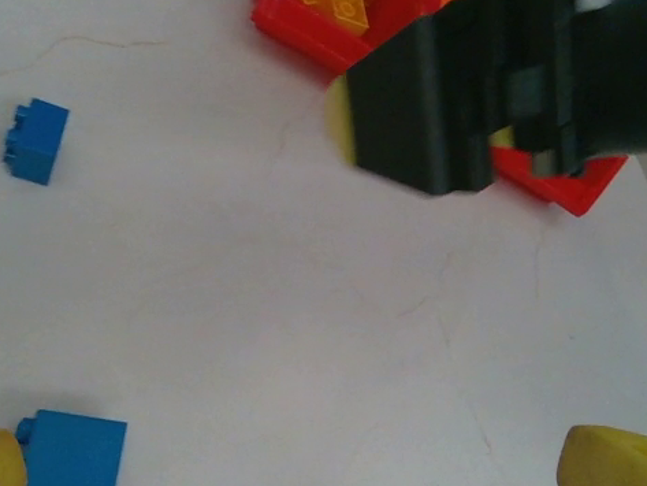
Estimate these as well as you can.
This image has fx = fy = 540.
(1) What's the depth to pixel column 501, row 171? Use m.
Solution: 0.535 m
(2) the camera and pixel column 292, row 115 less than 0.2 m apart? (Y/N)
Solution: N
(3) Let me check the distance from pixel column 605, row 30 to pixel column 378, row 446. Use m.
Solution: 0.257 m
